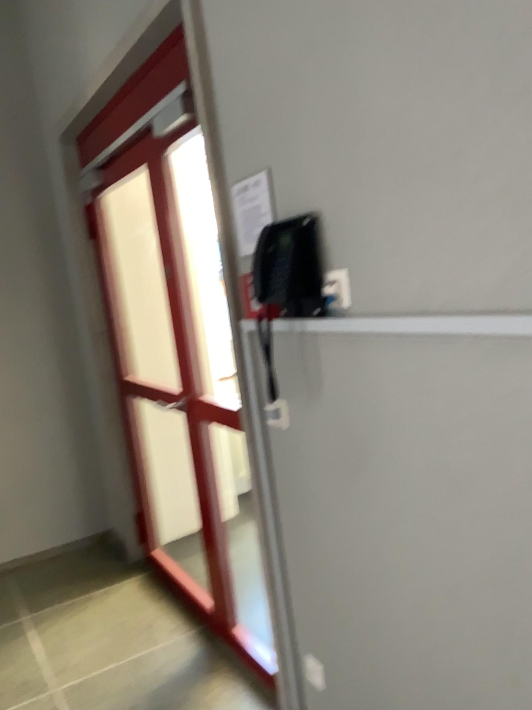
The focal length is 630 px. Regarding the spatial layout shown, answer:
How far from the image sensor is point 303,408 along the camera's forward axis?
1.72m

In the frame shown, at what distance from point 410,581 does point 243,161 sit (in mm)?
1175

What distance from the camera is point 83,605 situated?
323 centimetres

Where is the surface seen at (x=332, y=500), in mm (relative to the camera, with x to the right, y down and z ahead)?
(178, 388, 1670)

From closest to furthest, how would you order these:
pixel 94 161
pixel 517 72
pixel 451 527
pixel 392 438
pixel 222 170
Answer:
pixel 517 72
pixel 451 527
pixel 392 438
pixel 222 170
pixel 94 161

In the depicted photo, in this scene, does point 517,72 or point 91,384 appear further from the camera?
point 91,384

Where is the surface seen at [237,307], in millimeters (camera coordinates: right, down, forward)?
(-85, -143, 1890)

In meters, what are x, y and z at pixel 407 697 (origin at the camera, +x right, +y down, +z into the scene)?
(0.34, 0.83, 1.52)

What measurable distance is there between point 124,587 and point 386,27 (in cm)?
303

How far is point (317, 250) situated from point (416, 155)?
40 centimetres

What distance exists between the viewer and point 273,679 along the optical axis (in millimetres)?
2331

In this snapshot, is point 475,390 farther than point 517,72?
Yes

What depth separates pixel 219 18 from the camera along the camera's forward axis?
173cm

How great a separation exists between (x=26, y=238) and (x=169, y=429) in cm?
141

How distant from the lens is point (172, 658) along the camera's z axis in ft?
8.73

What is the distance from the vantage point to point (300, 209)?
157cm

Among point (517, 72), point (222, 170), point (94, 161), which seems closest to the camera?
point (517, 72)

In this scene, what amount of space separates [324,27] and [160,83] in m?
1.07

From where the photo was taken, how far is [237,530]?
396 centimetres

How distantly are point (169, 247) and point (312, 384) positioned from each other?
3.63ft

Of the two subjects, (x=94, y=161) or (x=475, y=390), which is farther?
(x=94, y=161)

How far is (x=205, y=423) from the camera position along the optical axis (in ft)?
8.43

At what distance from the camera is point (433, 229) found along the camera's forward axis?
1184 millimetres
